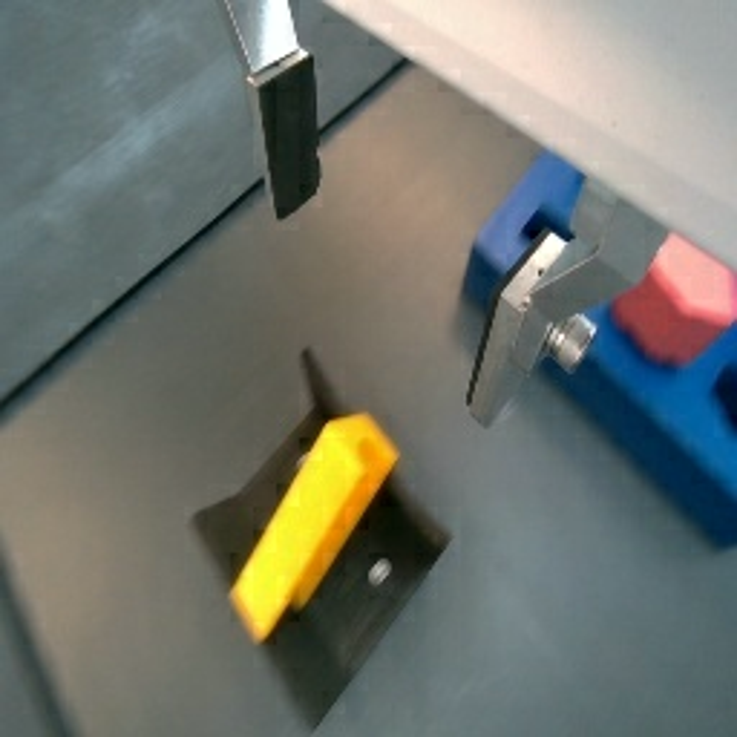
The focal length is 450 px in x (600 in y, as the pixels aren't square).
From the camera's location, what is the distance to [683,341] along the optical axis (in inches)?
10.60

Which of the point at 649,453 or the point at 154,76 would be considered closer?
the point at 649,453

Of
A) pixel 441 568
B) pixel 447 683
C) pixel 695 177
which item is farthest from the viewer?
pixel 441 568

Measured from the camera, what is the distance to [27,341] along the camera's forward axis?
13.59 inches

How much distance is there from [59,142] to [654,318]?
0.430m

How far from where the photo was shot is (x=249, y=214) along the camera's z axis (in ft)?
1.331

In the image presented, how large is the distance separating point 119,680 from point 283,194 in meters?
0.266

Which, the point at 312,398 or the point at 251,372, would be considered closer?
the point at 312,398

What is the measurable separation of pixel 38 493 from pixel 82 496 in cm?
3.2

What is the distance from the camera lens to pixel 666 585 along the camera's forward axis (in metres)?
0.297

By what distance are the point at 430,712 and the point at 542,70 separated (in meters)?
0.283

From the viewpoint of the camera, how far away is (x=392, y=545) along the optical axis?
11.88 inches

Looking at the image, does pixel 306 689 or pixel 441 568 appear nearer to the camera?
pixel 306 689

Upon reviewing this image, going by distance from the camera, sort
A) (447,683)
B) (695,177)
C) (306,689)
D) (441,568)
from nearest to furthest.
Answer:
(695,177), (306,689), (447,683), (441,568)

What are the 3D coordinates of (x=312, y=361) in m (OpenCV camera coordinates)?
(-0.029, -0.003, 0.278)

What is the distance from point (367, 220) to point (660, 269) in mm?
227

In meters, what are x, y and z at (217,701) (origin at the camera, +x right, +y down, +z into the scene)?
(-0.090, 0.157, 0.280)

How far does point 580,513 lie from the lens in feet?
1.027

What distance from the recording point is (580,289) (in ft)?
0.332

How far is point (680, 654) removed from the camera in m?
0.283

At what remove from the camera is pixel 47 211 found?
1.122 ft

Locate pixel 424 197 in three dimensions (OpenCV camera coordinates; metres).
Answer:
(0.059, -0.117, 0.408)

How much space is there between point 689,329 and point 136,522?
0.370 m
